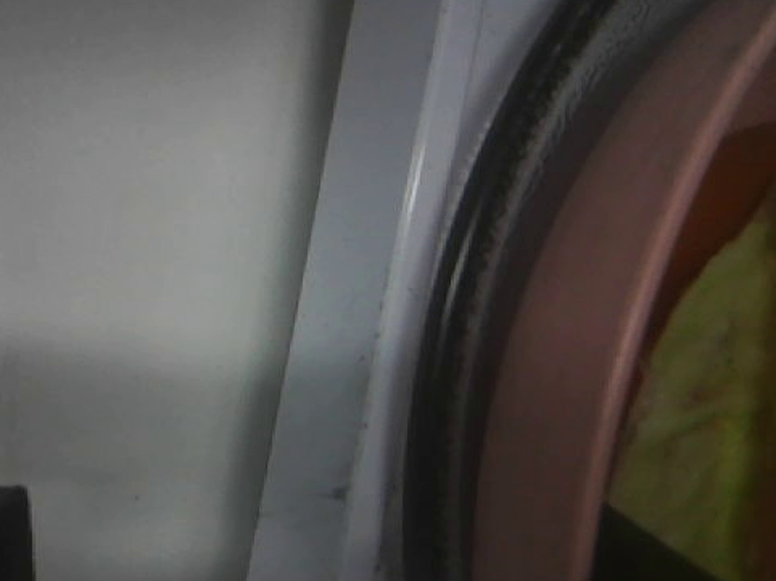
### Reading the photo right to left like a line of Arabic text, do you come to the pink plate at pixel [567, 382] before or after the photo's centre?
A: after
B: before
B

### Trimming one side off the image so that the sandwich at pixel [710, 382] is cut out, which side goes, the right or left?
A: left
B: right
B

### Bucketing x into two bins where bin 0 is the right half, which does the part of the pink plate at pixel [567, 382] fall in, column 1 or column 0?
A: column 0
B: column 1
A

